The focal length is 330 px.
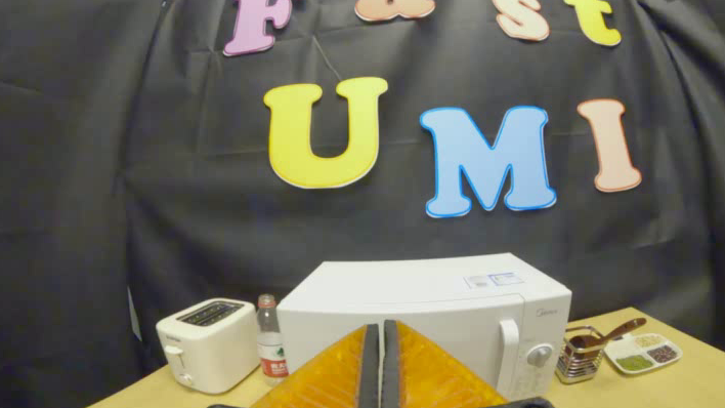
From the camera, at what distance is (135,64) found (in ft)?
2.786

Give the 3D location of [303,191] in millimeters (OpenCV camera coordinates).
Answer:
(-155, -37, 850)

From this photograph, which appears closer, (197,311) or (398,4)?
(197,311)

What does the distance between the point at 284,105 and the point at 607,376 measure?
1110 millimetres

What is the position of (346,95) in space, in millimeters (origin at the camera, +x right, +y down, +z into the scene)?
(-45, -335, 851)

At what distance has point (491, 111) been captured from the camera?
824 millimetres

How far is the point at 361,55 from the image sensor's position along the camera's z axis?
34.28 inches

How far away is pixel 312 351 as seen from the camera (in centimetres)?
45.4

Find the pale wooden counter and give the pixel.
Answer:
[669,405]

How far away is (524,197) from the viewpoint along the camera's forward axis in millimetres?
799

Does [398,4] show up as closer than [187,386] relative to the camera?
No

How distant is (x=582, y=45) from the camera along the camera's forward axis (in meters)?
0.804

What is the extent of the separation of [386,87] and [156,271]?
37.52 inches

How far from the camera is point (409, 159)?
2.747ft

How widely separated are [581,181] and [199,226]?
110.0 centimetres

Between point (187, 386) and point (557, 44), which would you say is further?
point (557, 44)

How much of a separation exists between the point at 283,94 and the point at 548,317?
34.74 inches

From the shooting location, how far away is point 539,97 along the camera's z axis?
2.666ft
